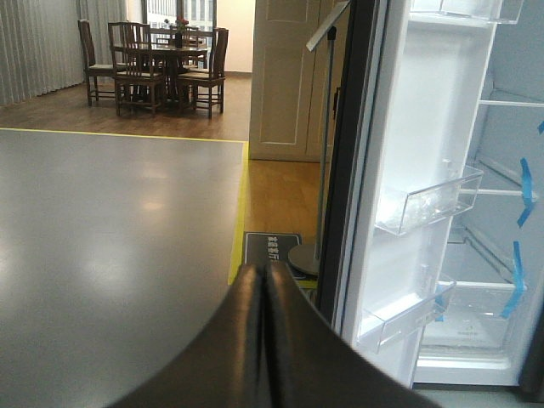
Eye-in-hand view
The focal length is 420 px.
<question>What depth does the camera see the dark mat at (270,248) at? A rough figure will do.</question>
<answer>2.1 meters</answer>
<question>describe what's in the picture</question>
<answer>An open, empty fridge with clear door bins stands on the right, with a grey floor to the left and a wooden dining table and chairs in the background.</answer>
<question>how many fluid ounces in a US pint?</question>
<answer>16 fl oz</answer>
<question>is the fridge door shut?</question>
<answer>No, it's open</answer>
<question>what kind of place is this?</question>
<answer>Indoor showroom-like space</answer>
<question>What is the depth value of pixel (264,110)? A rough figure will do.</question>
<answer>3.6 meters</answer>
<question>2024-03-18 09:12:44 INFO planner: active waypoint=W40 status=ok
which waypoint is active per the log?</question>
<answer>The active waypoint is W40.</answer>
